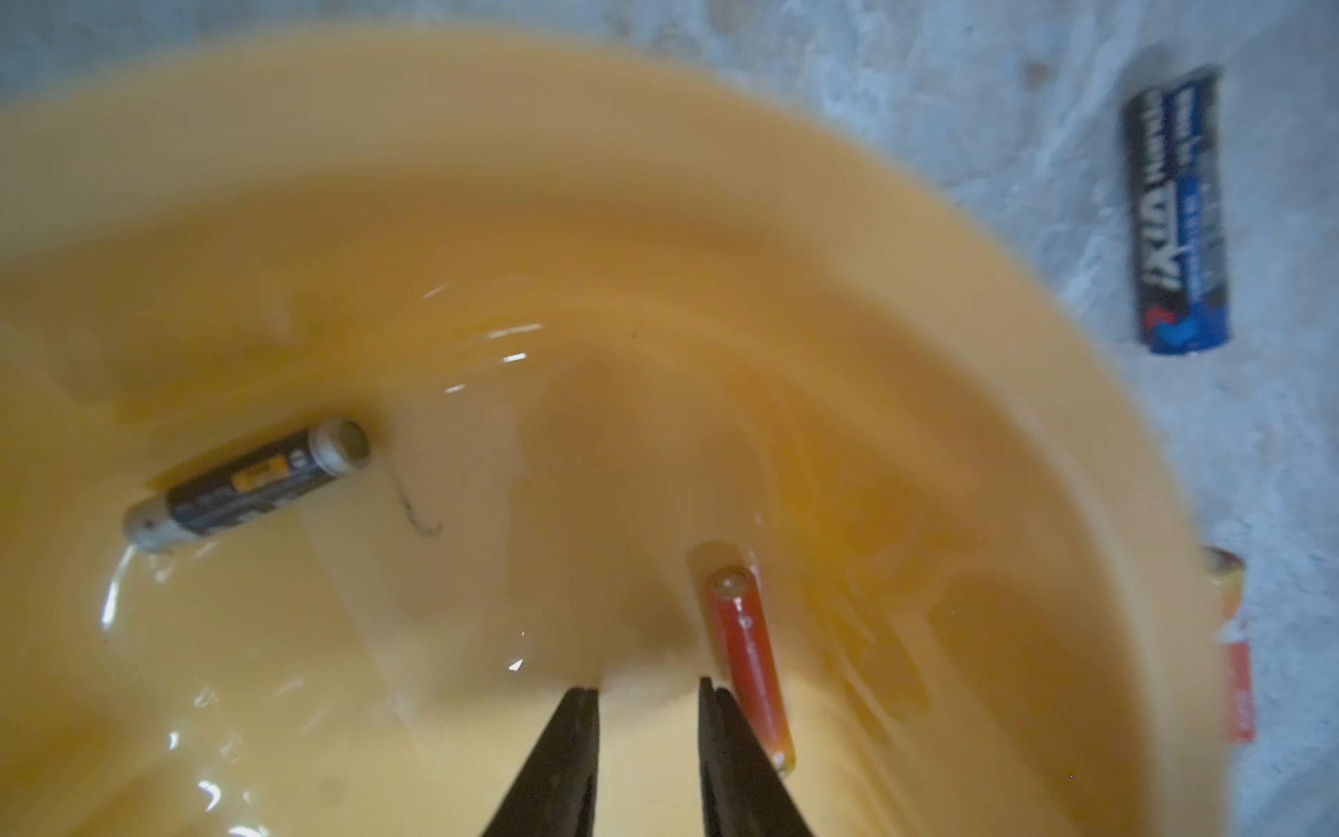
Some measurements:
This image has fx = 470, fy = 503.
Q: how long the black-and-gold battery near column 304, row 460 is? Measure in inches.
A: about 1.8 inches
